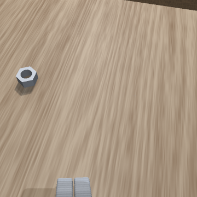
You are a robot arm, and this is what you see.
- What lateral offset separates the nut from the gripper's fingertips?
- Maybe 2.6 in to the left.
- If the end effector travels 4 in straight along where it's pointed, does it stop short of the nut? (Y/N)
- Y.
